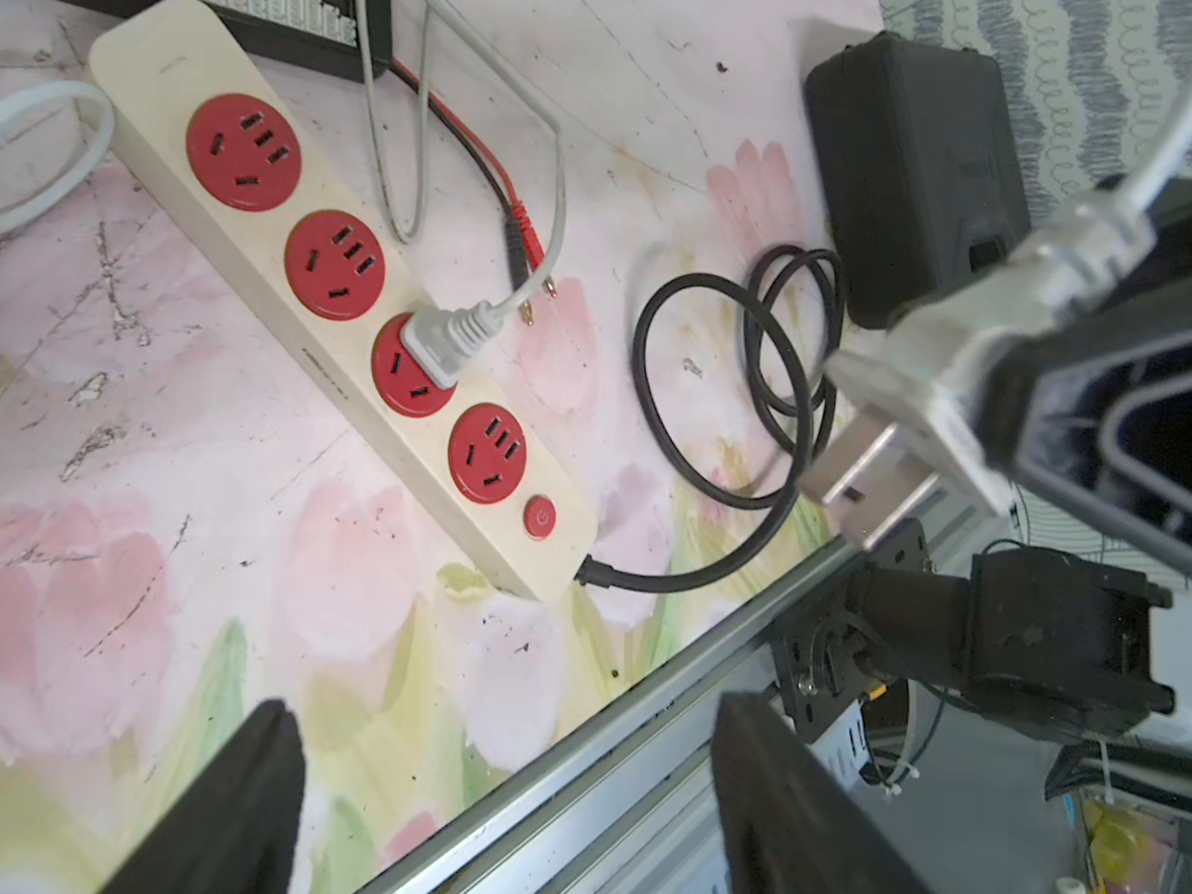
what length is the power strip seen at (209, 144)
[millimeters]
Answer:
around 247 millimeters
